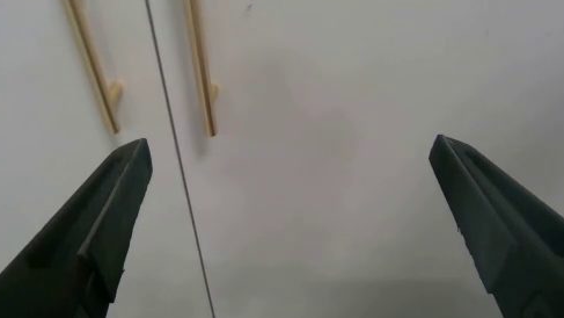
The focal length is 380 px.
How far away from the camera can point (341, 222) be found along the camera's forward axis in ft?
1.33

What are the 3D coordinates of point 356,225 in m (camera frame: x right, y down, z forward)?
(0.080, 0.072, 0.410)

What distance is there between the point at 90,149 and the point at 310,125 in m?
0.20

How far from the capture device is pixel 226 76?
28.9 cm

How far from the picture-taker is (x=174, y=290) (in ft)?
1.66

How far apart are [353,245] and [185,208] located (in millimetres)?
194

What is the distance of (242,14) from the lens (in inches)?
10.15

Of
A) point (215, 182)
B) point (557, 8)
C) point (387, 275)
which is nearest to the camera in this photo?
point (557, 8)

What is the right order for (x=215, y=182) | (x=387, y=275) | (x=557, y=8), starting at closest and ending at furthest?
(x=557, y=8) → (x=215, y=182) → (x=387, y=275)

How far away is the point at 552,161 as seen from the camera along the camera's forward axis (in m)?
0.35

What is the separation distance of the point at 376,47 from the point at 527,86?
12.5 cm

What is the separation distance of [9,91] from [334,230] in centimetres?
33.1

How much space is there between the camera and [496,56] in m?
0.28

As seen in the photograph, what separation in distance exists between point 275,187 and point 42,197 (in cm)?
24.4

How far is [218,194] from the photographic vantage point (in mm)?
377

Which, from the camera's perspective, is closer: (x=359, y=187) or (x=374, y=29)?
(x=374, y=29)

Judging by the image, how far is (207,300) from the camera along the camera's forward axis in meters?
0.52

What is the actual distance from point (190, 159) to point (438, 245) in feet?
0.96

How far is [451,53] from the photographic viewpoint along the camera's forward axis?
27.8cm

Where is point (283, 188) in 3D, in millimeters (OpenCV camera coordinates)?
(1, 29, 372)

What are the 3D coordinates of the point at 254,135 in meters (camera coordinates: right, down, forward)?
(-0.024, -0.021, 0.327)

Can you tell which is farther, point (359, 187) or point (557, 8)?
point (359, 187)
